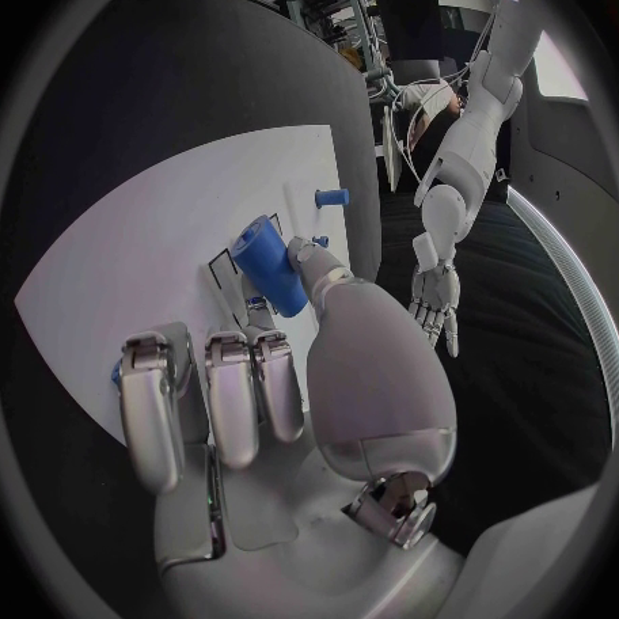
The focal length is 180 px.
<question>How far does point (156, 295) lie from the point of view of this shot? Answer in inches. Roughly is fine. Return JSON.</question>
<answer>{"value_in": 4}</answer>
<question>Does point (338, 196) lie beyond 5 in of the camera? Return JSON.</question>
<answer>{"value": true}</answer>
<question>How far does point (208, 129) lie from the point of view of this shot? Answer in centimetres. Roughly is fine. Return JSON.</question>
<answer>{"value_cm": 10}</answer>
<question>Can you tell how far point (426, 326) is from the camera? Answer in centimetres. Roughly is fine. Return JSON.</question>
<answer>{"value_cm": 32}</answer>
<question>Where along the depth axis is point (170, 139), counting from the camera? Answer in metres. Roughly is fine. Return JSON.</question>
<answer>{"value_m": 0.08}</answer>
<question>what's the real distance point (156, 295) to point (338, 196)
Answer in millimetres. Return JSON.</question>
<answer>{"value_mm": 207}</answer>
